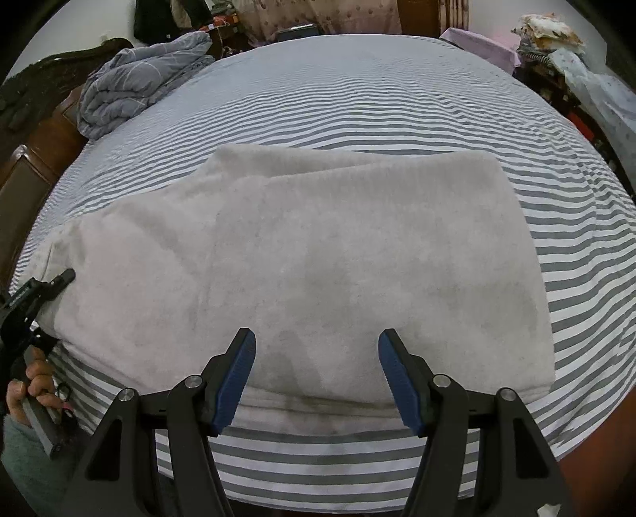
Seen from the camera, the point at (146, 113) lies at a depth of 581 mm.
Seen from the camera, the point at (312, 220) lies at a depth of 173 mm.
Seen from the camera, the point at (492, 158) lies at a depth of 160 mm.
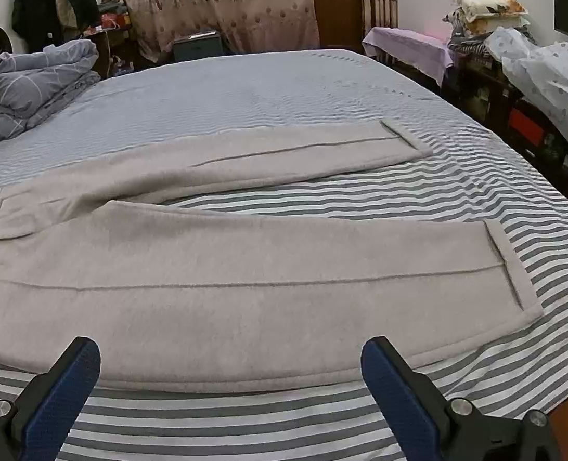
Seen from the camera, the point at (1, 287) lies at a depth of 286 mm.
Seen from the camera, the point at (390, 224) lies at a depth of 384 mm.
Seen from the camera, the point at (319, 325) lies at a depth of 277 mm.
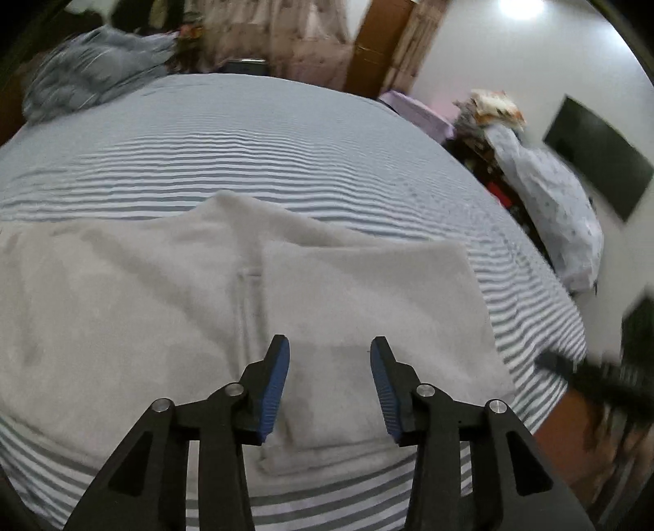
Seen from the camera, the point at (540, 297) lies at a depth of 376 mm.
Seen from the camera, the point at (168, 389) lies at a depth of 131 mm.
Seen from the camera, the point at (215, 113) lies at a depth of 451 mm.
